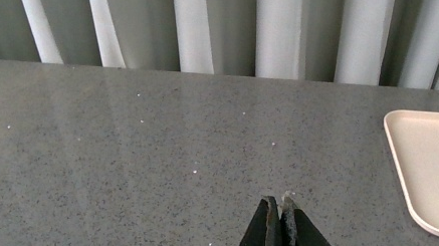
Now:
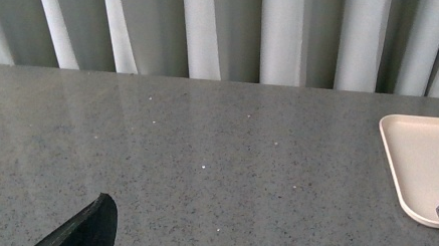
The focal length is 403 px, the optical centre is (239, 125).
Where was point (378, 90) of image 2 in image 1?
[382, 83]
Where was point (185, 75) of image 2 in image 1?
[176, 68]
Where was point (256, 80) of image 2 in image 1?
[252, 73]
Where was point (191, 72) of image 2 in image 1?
[182, 65]
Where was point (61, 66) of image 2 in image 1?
[44, 61]
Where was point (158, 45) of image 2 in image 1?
[146, 37]
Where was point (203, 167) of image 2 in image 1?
[194, 171]
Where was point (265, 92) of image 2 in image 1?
[261, 87]
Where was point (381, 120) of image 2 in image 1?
[385, 117]
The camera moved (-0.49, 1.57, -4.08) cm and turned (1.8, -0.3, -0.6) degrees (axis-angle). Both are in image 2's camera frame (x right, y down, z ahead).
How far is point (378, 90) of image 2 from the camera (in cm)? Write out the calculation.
In image 1: (382, 83)
Lens distortion: small
Corrected for the turn = (382, 83) rotated by (-1.8, 0.3, 0.6) degrees = (384, 97)
Shift in y = 97 - 90 = 7 px, too small to triangulate
Depth by eye ≈ 72.9 cm
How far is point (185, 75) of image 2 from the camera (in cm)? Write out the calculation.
In image 1: (176, 68)
Lens distortion: small
Corrected for the turn = (176, 68) rotated by (-1.8, 0.3, 0.6) degrees = (179, 80)
Shift in x = 179 - 185 = -6 px, too small to triangulate
Depth by eye ≈ 76.5 cm
